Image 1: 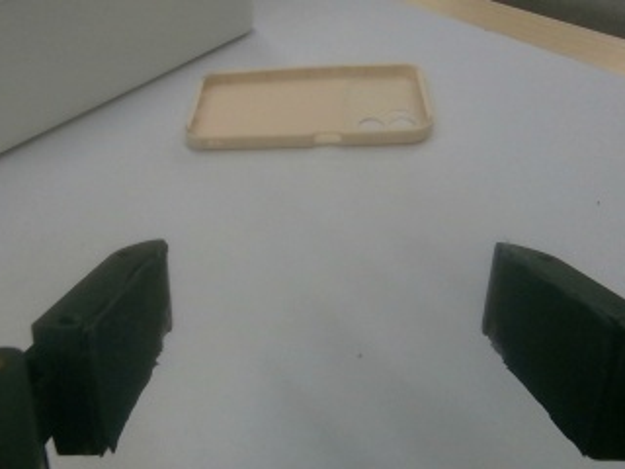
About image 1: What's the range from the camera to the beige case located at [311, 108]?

That's 30.3 cm.

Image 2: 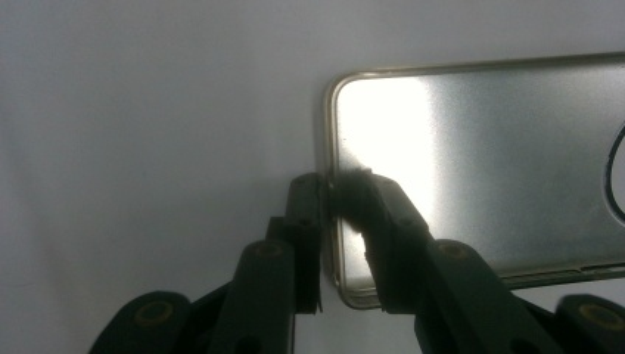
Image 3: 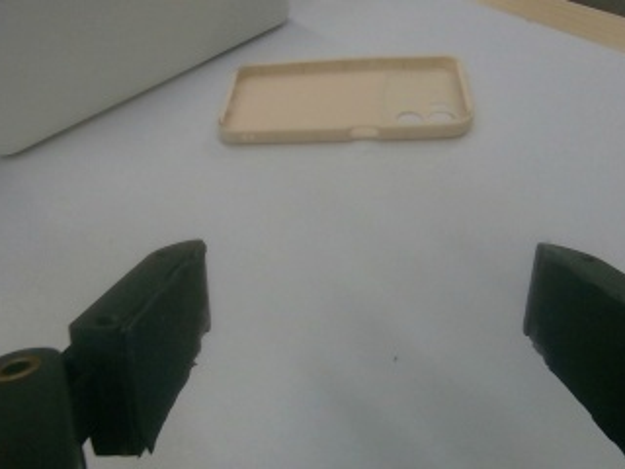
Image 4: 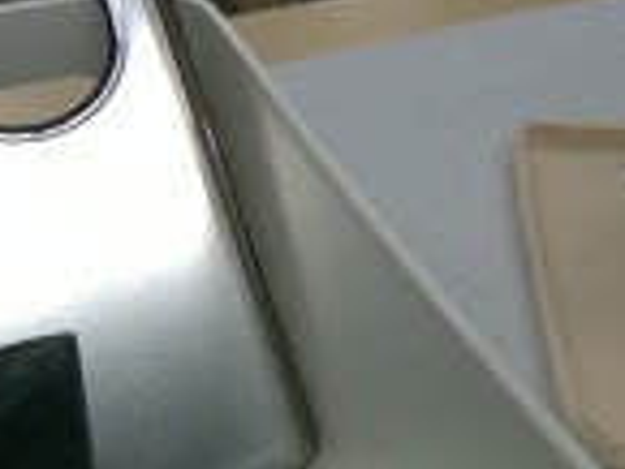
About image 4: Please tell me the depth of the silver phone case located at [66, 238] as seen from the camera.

I'd say 24.2 cm.

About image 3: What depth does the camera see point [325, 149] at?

26.8 cm.

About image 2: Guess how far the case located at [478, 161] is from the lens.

Maybe 11.4 cm.

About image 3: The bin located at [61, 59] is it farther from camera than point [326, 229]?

Yes.

